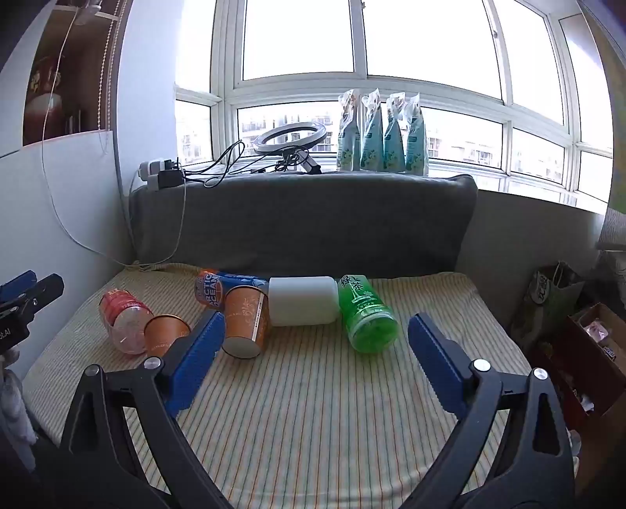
Estimate the camera's range to the surface at x=257, y=330. Roughly is fine. Don't use digits.
Answer:
Two hundred eighty-five millimetres
How far from the surface at x=371, y=396 is the surface at x=463, y=70? Roughly is fine. Don't use digits.
Answer:
One thousand five hundred forty millimetres
Which is further off, the surface at x=371, y=396 or the surface at x=482, y=150?
Answer:
The surface at x=482, y=150
How far is the surface at x=210, y=148 from where the picture was taken? Roughly is fine. Don't use digits.
Answer:
One thousand one hundred fifteen millimetres
Is the surface at x=463, y=70 less than 2000 millimetres away from where the picture was taken?
Answer:
Yep
Based on this photo, what's the distance between the surface at x=210, y=148 and the surface at x=257, y=330? Roughly is fine. Don't use digits.
Answer:
One thousand one hundred forty-six millimetres
camera to the surface at x=240, y=296 distance pls
Roughly is fine. Don't use digits.
Answer:
Three hundred fifteen millimetres
